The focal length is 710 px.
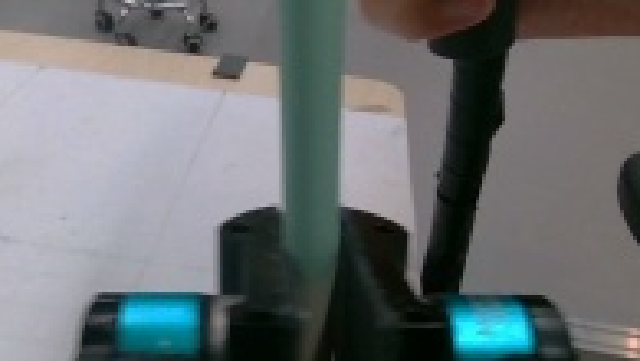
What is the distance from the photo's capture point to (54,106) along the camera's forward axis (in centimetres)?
43.1

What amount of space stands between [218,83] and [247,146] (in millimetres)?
127

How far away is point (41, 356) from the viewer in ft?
0.831

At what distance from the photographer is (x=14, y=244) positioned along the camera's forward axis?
1.008ft

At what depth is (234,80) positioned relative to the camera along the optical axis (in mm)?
536

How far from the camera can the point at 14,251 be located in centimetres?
30.4

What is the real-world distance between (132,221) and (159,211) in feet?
0.051

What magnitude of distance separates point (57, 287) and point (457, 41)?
7.52 inches

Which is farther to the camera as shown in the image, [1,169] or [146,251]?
[1,169]

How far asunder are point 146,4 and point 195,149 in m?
2.155

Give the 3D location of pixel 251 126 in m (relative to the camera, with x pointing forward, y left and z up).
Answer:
(0.442, 0.043, 0.033)

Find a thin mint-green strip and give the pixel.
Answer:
(306,41)

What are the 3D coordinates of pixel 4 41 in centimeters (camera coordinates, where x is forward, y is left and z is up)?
(54.4, 24.8, 11.0)

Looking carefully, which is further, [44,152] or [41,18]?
[41,18]

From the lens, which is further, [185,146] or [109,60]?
[109,60]

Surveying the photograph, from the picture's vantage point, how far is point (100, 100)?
0.445 meters

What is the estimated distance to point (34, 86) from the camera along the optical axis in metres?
0.448

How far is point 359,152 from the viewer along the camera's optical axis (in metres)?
0.428
